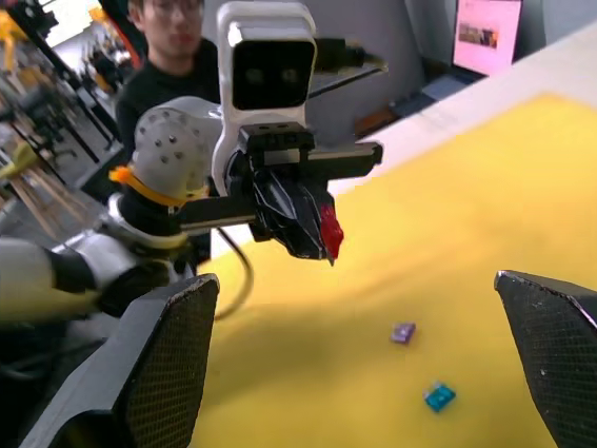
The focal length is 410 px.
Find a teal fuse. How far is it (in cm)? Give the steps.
Pixel: (441, 395)
Edge pixels: (429, 406), (448, 387)
Size in pixels = √((448 - 429)² + (406 - 387)²) = 27 px
Actual size ≈ 1.8 cm
Distance from the camera = focal length · actual size / size in pixels = 410 · 1.8 / 27 = 27.3 cm
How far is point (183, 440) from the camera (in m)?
0.08
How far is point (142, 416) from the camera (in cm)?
6.3
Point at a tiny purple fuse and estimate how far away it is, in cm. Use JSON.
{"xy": [403, 331], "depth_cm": 34.1}
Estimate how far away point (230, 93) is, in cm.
22.0
